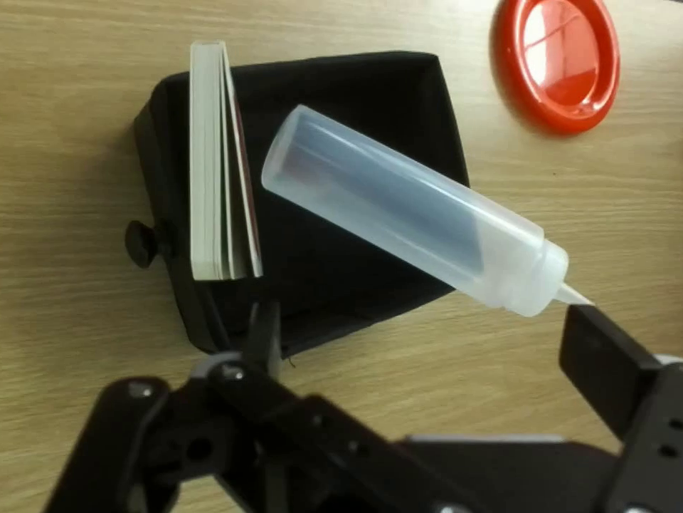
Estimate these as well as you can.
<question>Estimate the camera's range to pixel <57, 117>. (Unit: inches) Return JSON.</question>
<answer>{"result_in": 10.3}</answer>
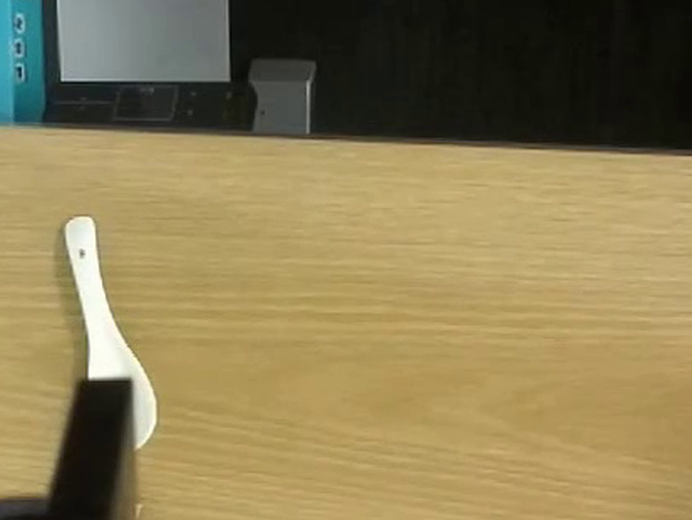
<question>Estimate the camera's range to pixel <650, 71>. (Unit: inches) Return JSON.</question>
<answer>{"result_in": 57.4}</answer>
